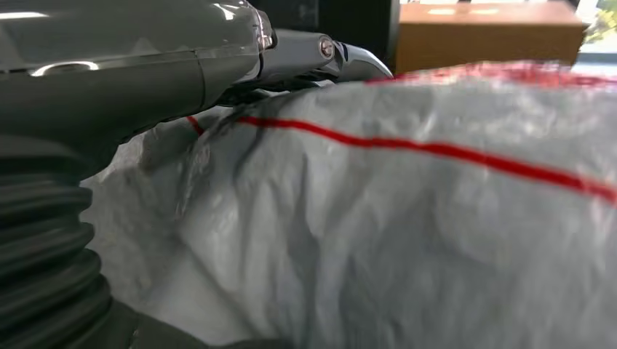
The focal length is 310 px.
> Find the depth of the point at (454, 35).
25.3 centimetres
